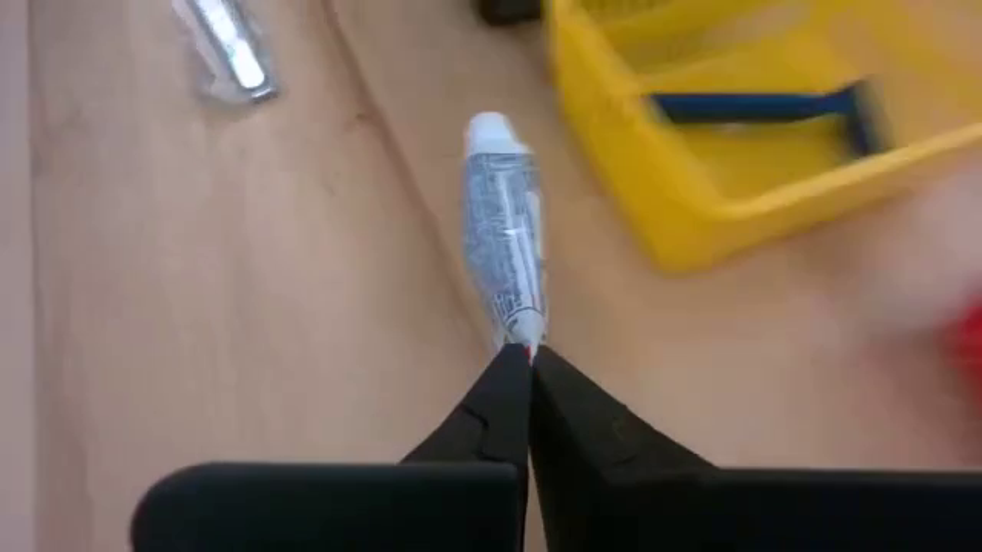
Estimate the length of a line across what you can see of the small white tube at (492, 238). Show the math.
Actual size ≈ 2.0 cm
Edge pixels: (463, 240), (542, 237)
Size in pixels = √((542 − 463)² + (240 − 237)²) = 79 px
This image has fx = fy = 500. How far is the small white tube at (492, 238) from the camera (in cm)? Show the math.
Depth = focal length × actual size ÷ size in pixels = 500 × 2.0 ÷ 79 = 12.7 cm
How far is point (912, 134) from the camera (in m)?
0.204
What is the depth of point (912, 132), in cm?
20.4
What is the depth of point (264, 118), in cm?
21.1
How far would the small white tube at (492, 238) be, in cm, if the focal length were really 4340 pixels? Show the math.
Depth = focal length × actual size ÷ size in pixels = 4340 × 2.0 ÷ 79 = 109.9 cm
